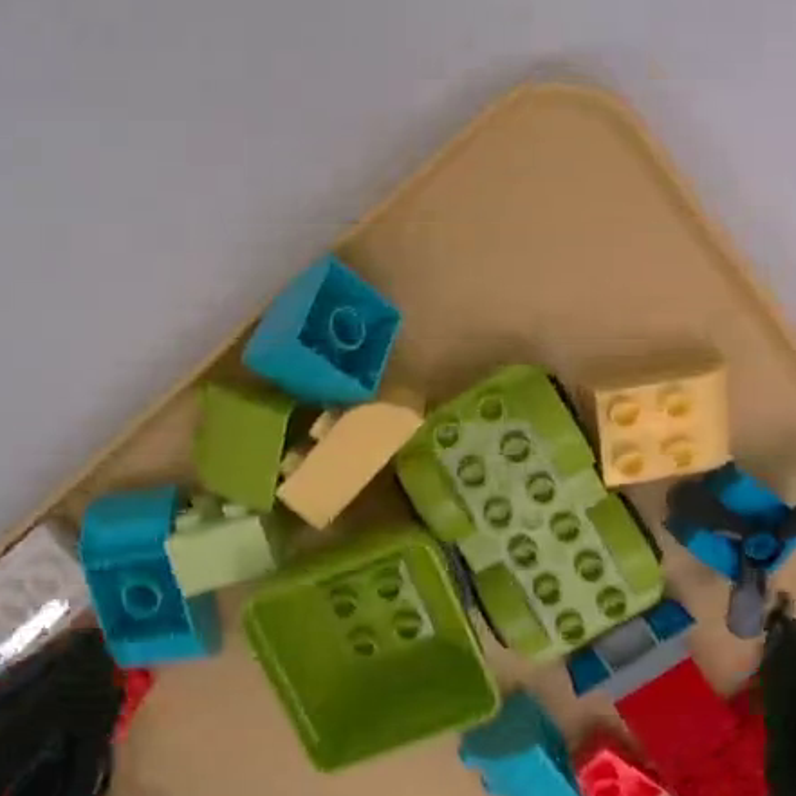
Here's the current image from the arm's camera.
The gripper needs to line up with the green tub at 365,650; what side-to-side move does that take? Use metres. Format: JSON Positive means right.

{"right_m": -0.022}

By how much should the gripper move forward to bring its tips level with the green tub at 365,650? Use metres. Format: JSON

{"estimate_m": 0.100}

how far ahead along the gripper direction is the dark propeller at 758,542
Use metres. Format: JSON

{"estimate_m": 0.114}

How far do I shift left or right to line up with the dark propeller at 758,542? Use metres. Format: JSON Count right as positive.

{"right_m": 0.105}

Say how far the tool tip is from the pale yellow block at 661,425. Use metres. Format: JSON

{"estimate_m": 0.151}

